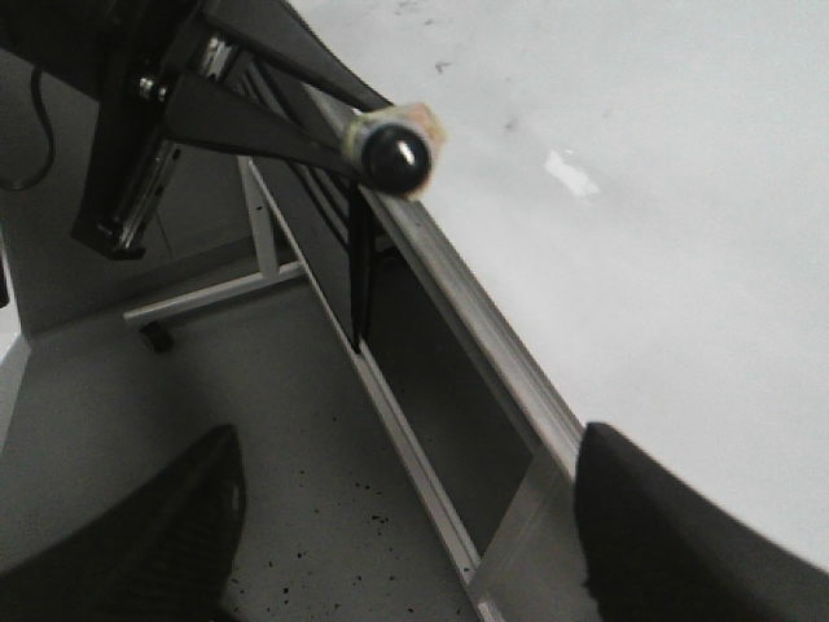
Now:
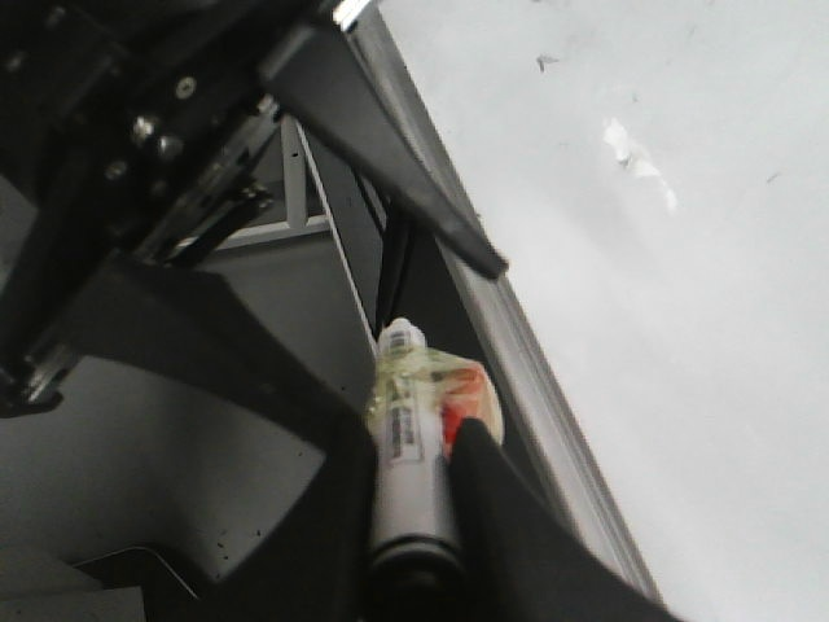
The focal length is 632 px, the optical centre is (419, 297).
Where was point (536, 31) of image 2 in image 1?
[434, 46]
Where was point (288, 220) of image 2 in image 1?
[261, 271]
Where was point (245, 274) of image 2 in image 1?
[226, 327]
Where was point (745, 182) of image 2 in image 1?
[590, 123]
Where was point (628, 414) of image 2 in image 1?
[536, 306]
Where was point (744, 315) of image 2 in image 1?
[602, 216]
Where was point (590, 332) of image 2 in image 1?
[502, 256]
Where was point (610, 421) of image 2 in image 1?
[525, 315]
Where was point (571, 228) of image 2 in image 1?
[479, 184]
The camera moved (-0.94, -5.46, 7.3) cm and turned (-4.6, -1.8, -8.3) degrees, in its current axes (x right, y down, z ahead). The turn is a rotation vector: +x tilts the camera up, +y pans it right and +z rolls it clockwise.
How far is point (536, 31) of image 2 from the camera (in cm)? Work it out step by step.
In image 1: (434, 46)
Lens distortion: small
With the camera's turn undone = (434, 46) rotated by (4.6, 1.8, 8.3) degrees = (496, -9)
Disparity in x = 496 − 536 = -40 px
Pixels from centre = 496 − 419 = 77 px
Depth = (focal length × move right − pixels from centre × move ahead) ÷ disparity = (632 × (-0.94) − 77 × 7.3) ÷ (-40) = (-594.08 − 562.1) ÷ (-40) = -1156.18 ÷ (-40) = 28.9 cm
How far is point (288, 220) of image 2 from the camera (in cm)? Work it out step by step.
In image 1: (261, 271)
Lens distortion: small
With the camera's turn undone = (261, 271) rotated by (4.6, 1.8, 8.3) degrees = (290, 199)
Disparity in y = 199 − 220 = -21 px
Pixels from centre = 199 − 297 = -98 px
Depth = (focal length × move down − pixels from centre × move ahead) ÷ disparity = (632 × (-5.46) − (-98) × 7.3) ÷ (-21) = (-3450.72 − (-715.4)) ÷ (-21) = -2735.32 ÷ (-21) = 130.3 cm
